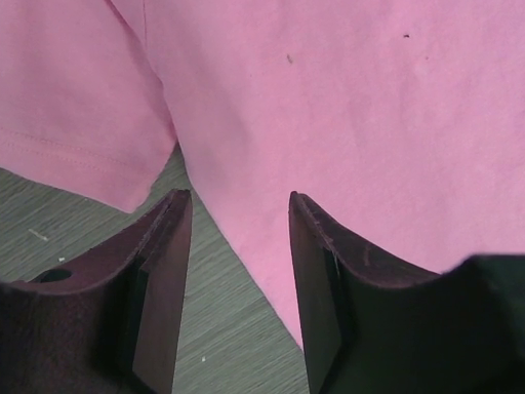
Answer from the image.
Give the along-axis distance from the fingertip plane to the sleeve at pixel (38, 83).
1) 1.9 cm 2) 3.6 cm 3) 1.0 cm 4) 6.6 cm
4)
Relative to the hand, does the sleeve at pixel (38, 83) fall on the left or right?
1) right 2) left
2)
